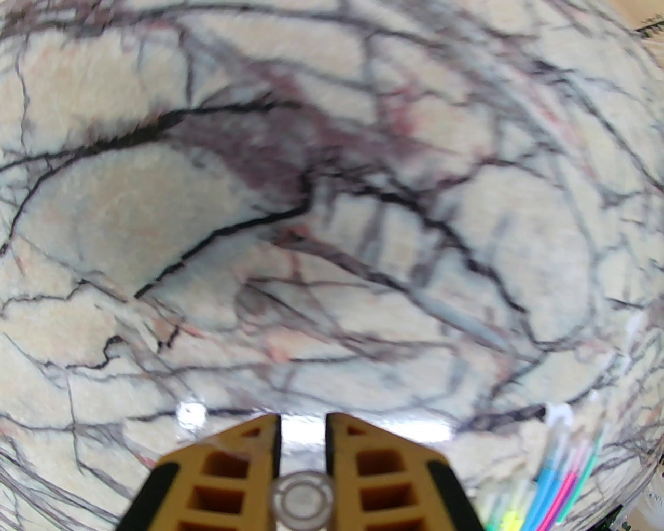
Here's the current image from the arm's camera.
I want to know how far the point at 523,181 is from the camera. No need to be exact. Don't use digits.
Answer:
sixteen centimetres
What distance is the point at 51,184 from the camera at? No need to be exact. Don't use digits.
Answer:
fourteen centimetres
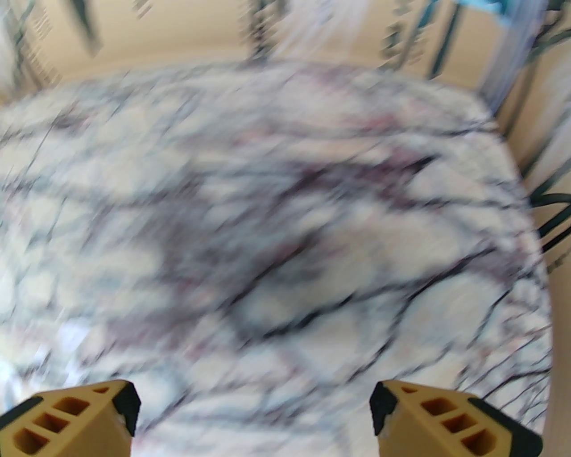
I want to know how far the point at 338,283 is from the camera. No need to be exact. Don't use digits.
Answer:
twenty-three centimetres
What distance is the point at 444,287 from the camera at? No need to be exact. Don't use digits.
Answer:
twenty-two centimetres
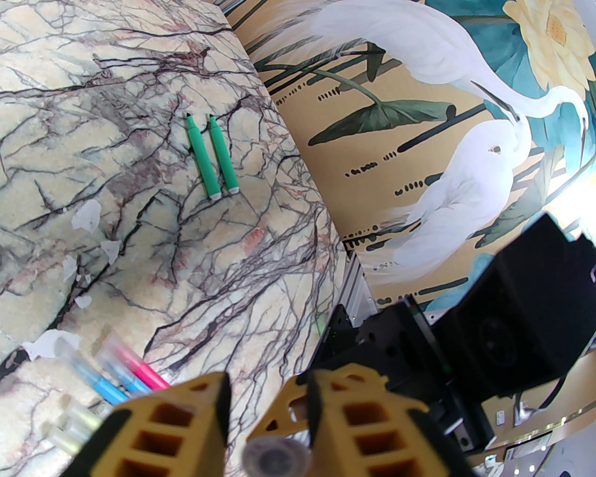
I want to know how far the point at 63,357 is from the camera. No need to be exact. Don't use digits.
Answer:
eighteen centimetres
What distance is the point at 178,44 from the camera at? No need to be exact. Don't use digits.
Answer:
forty-two centimetres
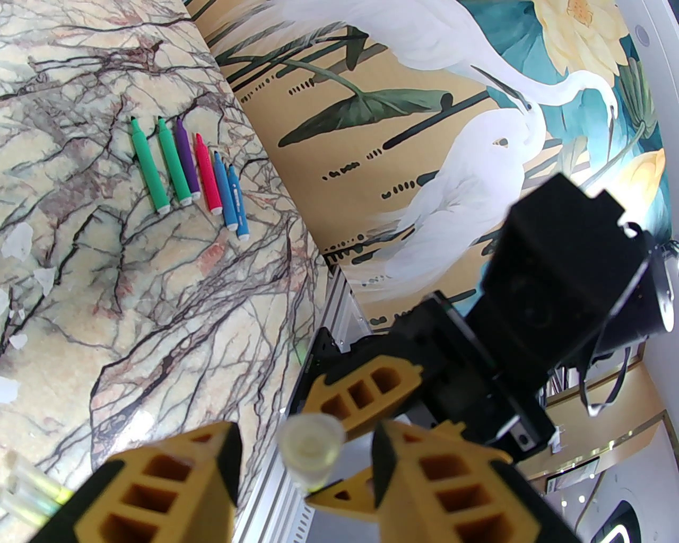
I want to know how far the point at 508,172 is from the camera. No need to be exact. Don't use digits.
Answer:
sixty-two centimetres
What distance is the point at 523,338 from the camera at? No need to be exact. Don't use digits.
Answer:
ten centimetres
